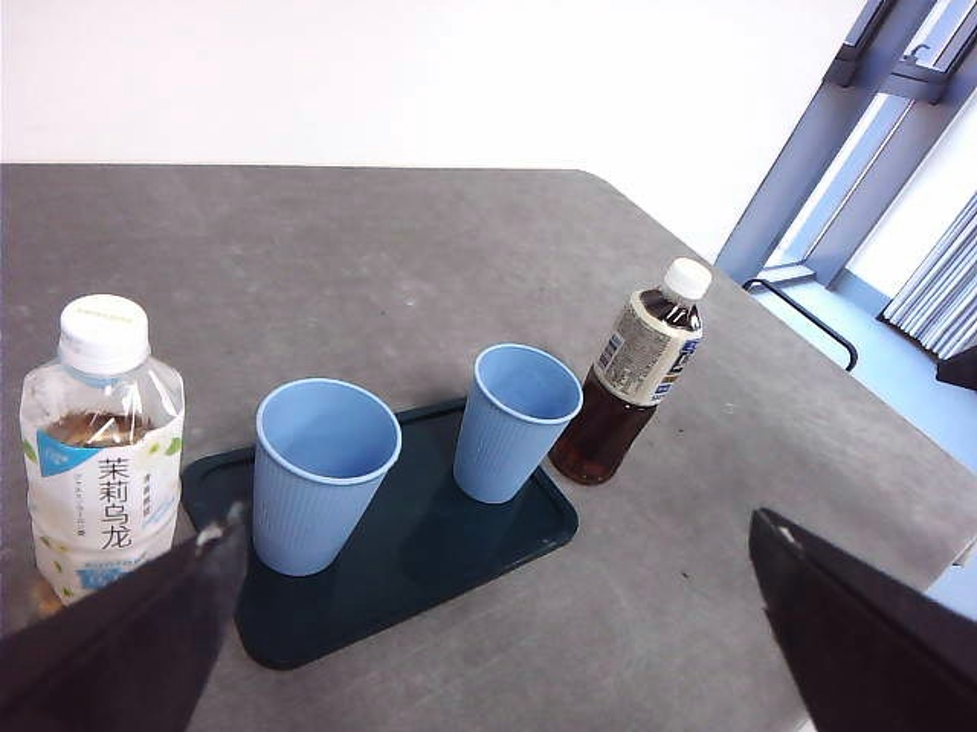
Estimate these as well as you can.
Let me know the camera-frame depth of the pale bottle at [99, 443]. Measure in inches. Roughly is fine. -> 11in
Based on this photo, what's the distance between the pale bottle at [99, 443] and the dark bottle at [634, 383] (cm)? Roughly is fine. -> 38cm
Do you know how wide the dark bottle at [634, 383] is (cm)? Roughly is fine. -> 6cm
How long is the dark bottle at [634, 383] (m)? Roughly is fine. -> 0.21m
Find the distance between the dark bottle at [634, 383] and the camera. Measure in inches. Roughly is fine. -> 22in
